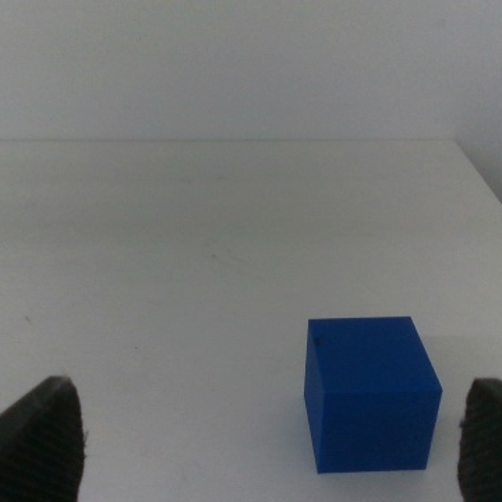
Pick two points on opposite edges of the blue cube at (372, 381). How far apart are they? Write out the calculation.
True span ≈ 6.7 cm
Endpoints: (370, 318), (375, 470)
Span in pixels = sqrt((375 - 370)^2 + (470 - 318)^2) = 152 px
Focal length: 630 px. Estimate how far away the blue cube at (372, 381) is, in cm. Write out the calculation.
Distance = focal length * true span / span in pixels = 630 * 6.7 / 152 = 27.8 cm
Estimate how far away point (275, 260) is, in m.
0.441
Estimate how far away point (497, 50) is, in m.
0.593
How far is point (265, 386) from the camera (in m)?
0.334
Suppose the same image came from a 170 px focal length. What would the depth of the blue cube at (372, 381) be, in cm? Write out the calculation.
Distance = focal length * true span / span in pixels = 170 * 6.7 / 152 = 7.5 cm
